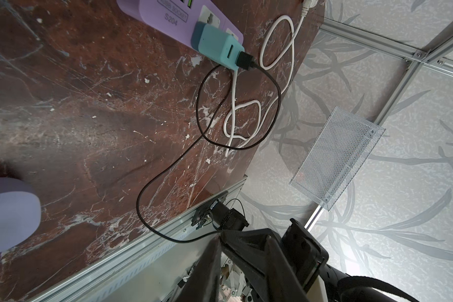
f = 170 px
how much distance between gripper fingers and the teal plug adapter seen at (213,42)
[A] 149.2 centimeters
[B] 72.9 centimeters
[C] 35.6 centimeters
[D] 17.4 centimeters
[D]
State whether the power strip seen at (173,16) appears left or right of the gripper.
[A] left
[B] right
[A]
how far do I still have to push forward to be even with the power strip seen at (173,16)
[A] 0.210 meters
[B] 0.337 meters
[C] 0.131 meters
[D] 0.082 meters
[C]
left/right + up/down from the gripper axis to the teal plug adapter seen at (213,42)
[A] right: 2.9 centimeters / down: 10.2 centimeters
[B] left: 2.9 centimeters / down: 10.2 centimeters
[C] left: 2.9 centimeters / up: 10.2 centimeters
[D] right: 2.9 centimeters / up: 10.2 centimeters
[C]
